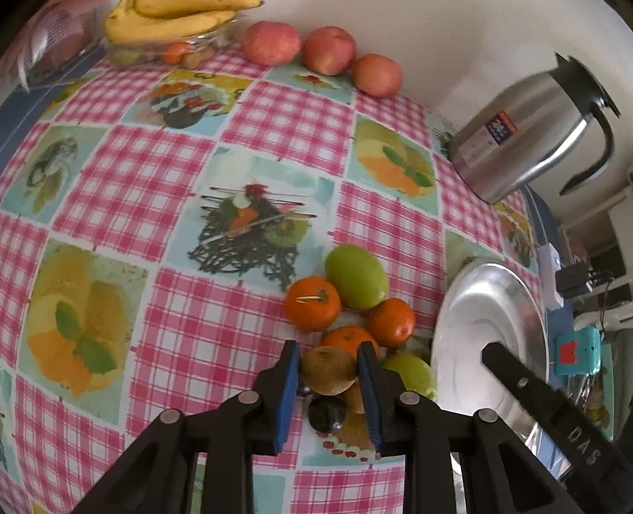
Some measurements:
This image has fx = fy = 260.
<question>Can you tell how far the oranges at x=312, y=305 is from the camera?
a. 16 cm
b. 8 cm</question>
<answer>a</answer>
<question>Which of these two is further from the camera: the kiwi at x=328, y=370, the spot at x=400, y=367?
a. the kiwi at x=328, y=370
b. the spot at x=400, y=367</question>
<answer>b</answer>
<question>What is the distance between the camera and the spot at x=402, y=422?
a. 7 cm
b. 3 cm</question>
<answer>a</answer>
